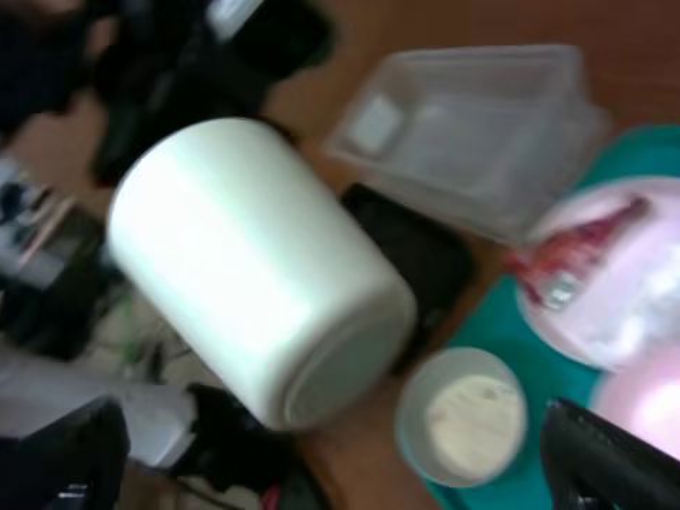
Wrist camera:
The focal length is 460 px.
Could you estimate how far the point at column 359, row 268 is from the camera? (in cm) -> 14.0 centimeters
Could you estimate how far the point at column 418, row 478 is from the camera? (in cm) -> 44.8 centimeters
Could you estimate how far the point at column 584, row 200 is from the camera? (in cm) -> 45.4 centimeters
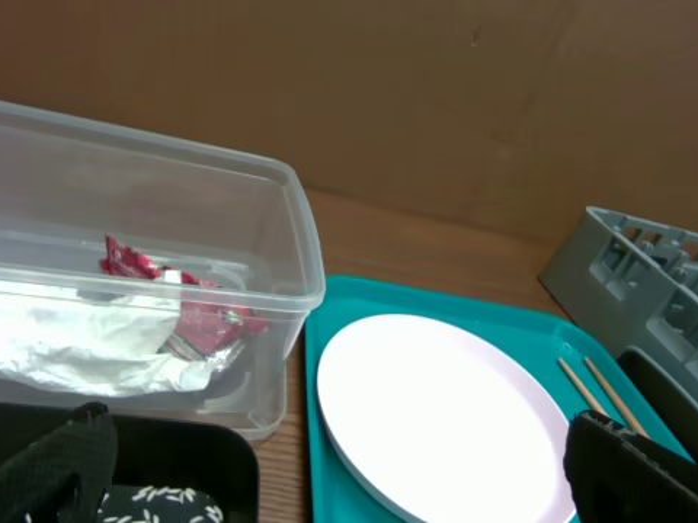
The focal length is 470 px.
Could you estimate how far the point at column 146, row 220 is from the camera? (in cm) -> 37.7 centimeters
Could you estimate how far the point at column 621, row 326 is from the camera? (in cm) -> 47.2 centimeters
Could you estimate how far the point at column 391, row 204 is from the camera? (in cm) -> 64.3 centimeters
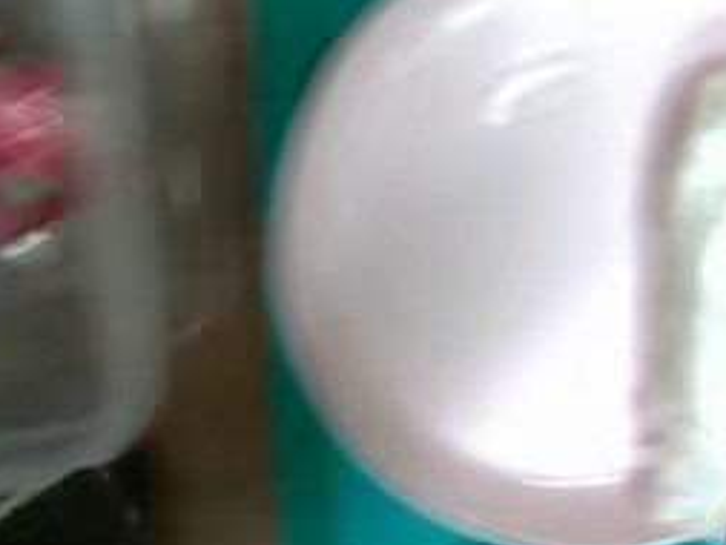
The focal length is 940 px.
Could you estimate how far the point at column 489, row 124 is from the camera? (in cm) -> 26.7 centimeters
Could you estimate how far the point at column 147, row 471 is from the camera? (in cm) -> 30.2 centimeters
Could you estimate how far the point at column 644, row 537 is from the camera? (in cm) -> 27.9 centimeters
